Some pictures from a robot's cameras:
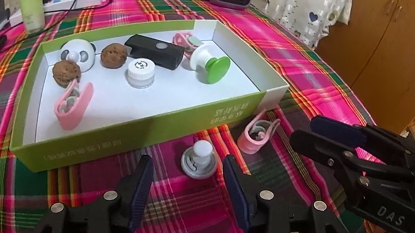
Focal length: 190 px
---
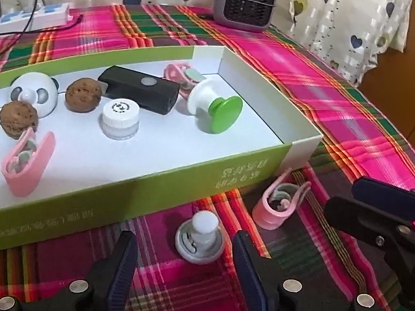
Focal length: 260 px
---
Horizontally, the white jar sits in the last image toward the left.
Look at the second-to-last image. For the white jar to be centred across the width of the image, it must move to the right.
